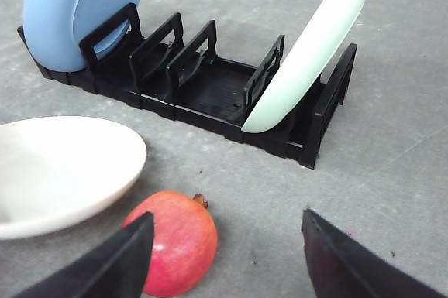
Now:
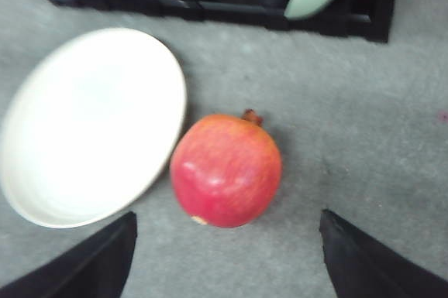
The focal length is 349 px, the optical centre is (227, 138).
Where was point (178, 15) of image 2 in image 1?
[155, 111]
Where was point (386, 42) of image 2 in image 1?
[313, 168]
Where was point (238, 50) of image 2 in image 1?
[198, 149]
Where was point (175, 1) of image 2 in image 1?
[155, 100]
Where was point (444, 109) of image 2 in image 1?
[350, 227]
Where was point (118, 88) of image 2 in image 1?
[84, 157]
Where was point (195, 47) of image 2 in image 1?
[163, 138]
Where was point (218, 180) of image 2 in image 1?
[162, 244]
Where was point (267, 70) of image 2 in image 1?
[219, 169]
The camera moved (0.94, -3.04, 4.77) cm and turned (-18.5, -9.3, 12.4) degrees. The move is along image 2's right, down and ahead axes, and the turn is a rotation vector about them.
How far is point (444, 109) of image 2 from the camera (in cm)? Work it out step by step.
In image 1: (350, 227)
Lens distortion: small
Corrected for the turn = (350, 227) rotated by (18.5, 9.3, -12.4) degrees = (420, 79)
Parallax in y = 79 − 109 = -30 px
Pixels from centre = 79 − 138 = -59 px
Depth = (focal length × move down − pixels from centre × move ahead) ÷ parallax = (349 × (-3.04) − (-59) × 4.77) ÷ (-30) = (-1060.96 − (-281.43)) ÷ (-30) = -779.53 ÷ (-30) = 26.0 cm
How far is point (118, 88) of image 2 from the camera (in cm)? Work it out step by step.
In image 1: (84, 157)
Lens distortion: small
Corrected for the turn = (84, 157) rotated by (18.5, 9.3, -12.4) degrees = (139, 69)
Parallax in x = 139 − 118 = 21 px
Pixels from centre = 139 − 227 = -88 px
Depth = (focal length × move right − pixels from centre × move ahead) ÷ parallax = (349 × 0.94 − (-88) × 4.77) ÷ 21 = (328.06 − (-419.76)) ÷ 21 = 747.82 ÷ 21 = 35.6 cm
